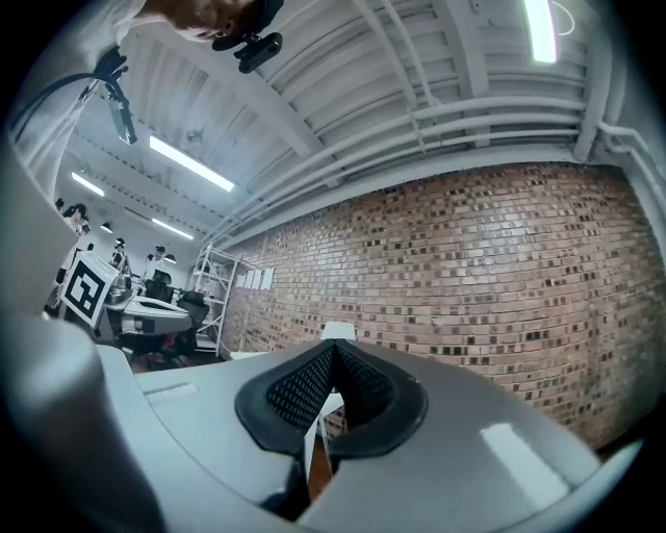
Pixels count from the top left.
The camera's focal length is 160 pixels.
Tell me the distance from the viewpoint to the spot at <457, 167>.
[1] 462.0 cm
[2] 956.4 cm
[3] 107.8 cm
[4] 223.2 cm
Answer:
3
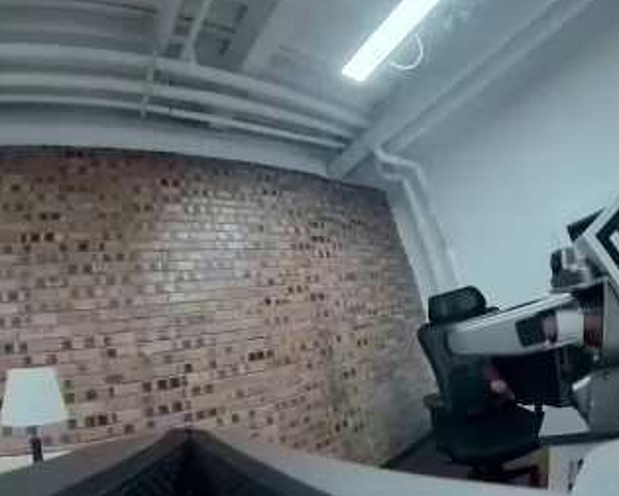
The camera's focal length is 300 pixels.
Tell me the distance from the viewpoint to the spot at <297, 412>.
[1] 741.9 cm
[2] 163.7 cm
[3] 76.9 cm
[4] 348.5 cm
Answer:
2
